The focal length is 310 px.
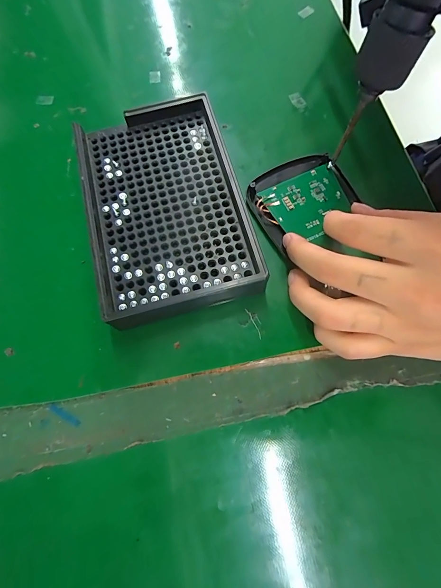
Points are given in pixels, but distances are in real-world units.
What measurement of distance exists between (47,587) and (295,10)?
3.612 feet

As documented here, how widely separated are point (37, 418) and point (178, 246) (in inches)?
4.80

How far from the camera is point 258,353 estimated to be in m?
0.174

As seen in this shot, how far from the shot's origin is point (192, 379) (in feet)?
0.559

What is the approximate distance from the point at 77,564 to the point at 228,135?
3.219 ft

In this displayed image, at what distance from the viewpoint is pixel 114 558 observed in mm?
735

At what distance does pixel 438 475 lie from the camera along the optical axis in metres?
0.222

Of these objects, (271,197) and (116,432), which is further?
(271,197)

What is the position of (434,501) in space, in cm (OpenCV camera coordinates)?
(14.5, 14.1, 20.8)

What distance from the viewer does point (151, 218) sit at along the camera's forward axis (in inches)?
7.33

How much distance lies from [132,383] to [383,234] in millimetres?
148

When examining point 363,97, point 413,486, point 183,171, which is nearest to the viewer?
point 363,97

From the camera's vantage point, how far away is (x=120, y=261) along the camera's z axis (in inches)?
7.02

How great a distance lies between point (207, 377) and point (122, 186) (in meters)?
0.130

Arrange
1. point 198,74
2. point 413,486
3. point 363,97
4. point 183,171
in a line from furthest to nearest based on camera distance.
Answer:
point 198,74 > point 413,486 > point 183,171 > point 363,97

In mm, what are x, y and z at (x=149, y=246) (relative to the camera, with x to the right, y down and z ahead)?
(-42, -28, 180)

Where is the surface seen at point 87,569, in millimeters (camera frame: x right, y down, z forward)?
(-314, 651, 722)

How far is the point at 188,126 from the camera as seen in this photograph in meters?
0.207

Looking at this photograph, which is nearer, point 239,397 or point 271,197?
point 239,397

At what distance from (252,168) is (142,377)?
0.505 ft

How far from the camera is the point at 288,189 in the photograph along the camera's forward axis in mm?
198

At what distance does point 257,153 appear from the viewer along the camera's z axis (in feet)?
0.704

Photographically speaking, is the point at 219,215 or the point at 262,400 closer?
the point at 262,400
